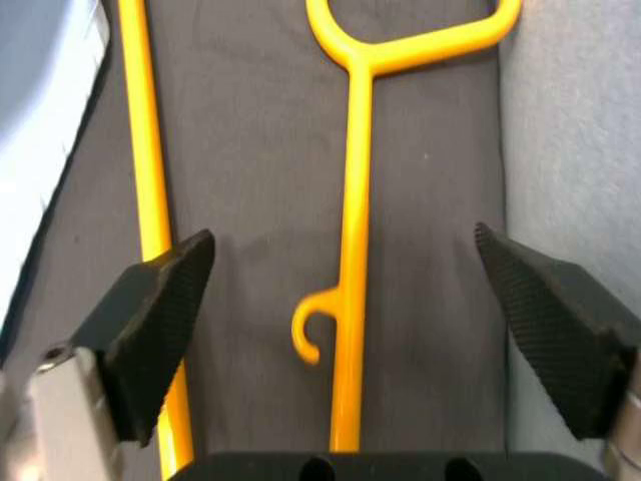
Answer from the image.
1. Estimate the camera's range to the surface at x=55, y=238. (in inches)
Approximately 6 in
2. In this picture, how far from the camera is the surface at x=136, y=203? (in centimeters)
Approximately 15 cm
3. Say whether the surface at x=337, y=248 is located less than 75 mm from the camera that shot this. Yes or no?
No
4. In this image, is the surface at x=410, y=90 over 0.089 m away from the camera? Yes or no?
Yes
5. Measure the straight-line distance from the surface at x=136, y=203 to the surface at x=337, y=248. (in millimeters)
Approximately 94 mm
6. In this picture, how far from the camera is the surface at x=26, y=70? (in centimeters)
Approximately 14 cm
